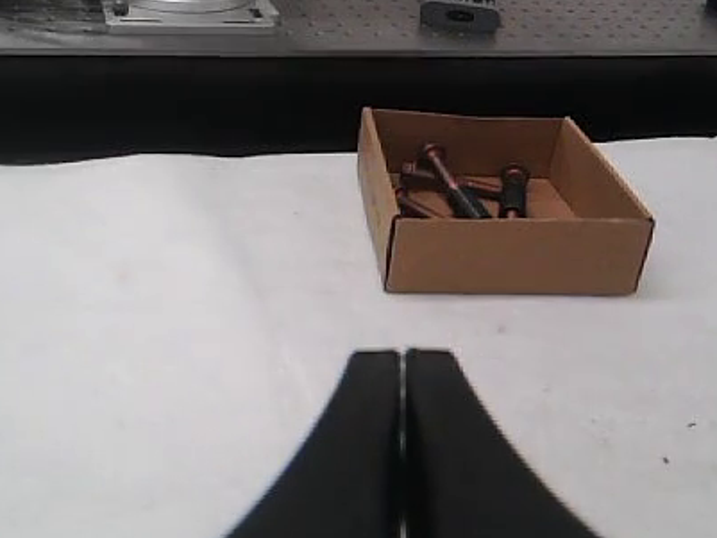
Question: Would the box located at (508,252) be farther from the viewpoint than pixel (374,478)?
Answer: Yes.

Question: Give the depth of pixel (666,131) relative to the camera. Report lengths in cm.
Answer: Approximately 77.8cm.

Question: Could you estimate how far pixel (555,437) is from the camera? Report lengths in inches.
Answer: Approximately 15.9in.

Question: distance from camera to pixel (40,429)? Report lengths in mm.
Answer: Approximately 382mm.

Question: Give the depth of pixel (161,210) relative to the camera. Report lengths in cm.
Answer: Approximately 54.1cm.

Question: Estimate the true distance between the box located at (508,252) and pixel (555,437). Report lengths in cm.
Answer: Approximately 11.3cm.

